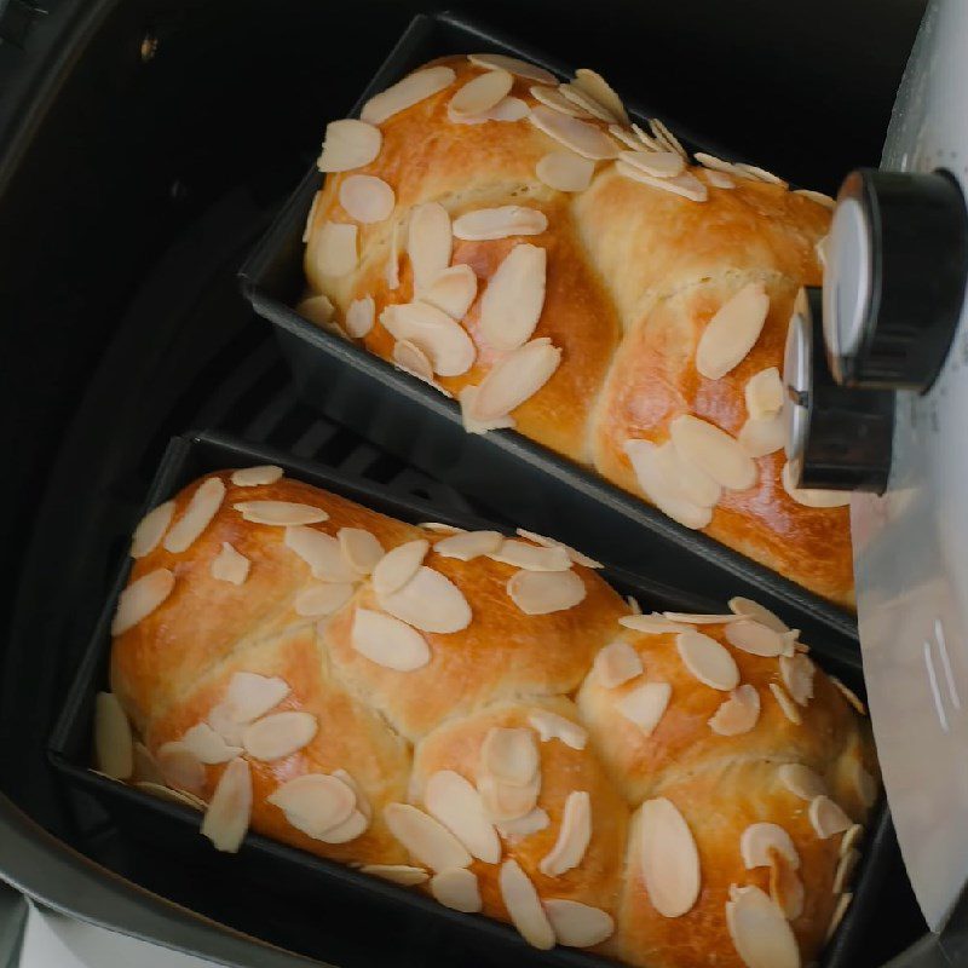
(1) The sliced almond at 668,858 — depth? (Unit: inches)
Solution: The distance from the camera to the sliced almond at 668,858 is 14.1 inches.
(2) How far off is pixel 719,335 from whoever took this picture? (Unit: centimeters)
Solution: Measured from the camera, pixel 719,335 is 37.8 centimeters away.
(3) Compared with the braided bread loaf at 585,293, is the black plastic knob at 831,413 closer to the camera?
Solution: Yes
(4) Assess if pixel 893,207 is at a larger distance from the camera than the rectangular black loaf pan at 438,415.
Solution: No
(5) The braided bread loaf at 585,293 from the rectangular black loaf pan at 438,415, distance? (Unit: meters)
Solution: Straight-line distance, the braided bread loaf at 585,293 to the rectangular black loaf pan at 438,415: 0.041 meters.
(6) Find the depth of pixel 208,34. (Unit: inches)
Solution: Pixel 208,34 appears at a camera distance of 16.0 inches.
